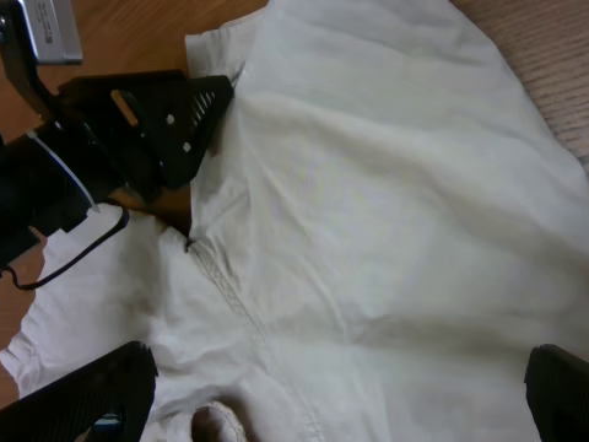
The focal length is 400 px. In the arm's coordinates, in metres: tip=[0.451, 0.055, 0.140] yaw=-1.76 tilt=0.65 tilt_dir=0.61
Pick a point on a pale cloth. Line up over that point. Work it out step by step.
Pale cloth: at (410, 251)
Going straight down, the gripper lands at: (466, 285)
Offset right in the image ≈ -0.034 m
Offset up in the image ≈ 0.017 m
Image right, in the arm's axes = (cos(yaw), sin(yaw)) = (cos(-1.76), sin(-1.76)) = (-0.188, -0.982)
Image up, in the arm's axes = (-sin(yaw), cos(yaw)) = (0.982, -0.188)
Move = offset right × image right + offset up × image up = -0.034 × (-0.188, -0.982) + 0.017 × (0.982, -0.188) = (0.023, 0.030) m
Goal = tip + move = (0.451, 0.055) + (0.023, 0.030) = (0.474, 0.085) m
Distance to move = √(0.023² + 0.030²) = 0.038 m
Lined up before the move (within 0.02 m)? 0.038 ≥ 0.02, so no
